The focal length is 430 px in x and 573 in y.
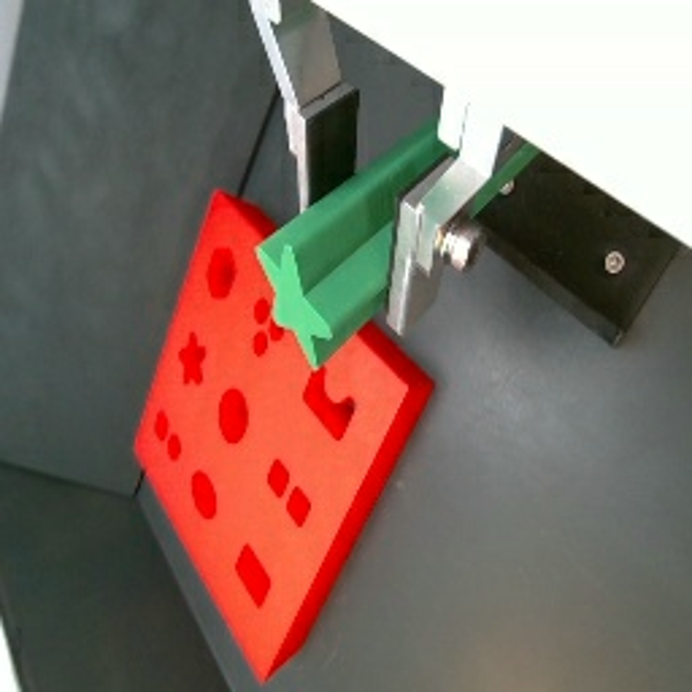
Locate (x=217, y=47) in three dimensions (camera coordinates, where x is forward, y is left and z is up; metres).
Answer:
(0.378, 0.108, 0.204)

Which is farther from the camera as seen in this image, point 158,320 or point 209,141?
point 158,320

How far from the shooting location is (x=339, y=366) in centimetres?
30.5

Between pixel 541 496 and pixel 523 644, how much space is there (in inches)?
3.05

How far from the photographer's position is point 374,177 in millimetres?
141

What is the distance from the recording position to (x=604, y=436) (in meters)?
0.257

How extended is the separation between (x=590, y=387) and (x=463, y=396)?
0.263ft

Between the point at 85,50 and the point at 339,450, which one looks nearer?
the point at 339,450

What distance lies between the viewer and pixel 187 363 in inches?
15.91

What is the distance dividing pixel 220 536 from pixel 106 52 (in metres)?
0.335

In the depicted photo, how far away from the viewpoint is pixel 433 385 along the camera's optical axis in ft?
1.040

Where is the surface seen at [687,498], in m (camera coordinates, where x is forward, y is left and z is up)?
(0.235, -0.196, -0.063)

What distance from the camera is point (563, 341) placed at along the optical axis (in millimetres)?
271

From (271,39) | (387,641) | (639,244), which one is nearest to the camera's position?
(271,39)

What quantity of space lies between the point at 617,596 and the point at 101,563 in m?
0.486

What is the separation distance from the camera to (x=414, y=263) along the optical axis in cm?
12.1

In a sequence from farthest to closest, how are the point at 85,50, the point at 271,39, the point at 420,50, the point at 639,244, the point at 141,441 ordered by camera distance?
the point at 141,441, the point at 85,50, the point at 639,244, the point at 271,39, the point at 420,50

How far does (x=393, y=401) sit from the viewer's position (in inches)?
11.11

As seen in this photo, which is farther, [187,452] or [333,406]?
[187,452]

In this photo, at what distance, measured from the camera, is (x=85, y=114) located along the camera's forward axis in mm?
383

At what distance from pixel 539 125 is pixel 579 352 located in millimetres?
231

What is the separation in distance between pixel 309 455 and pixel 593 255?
0.704 feet

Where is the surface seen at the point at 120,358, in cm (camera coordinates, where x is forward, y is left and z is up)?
(46.6, 24.1, -0.8)
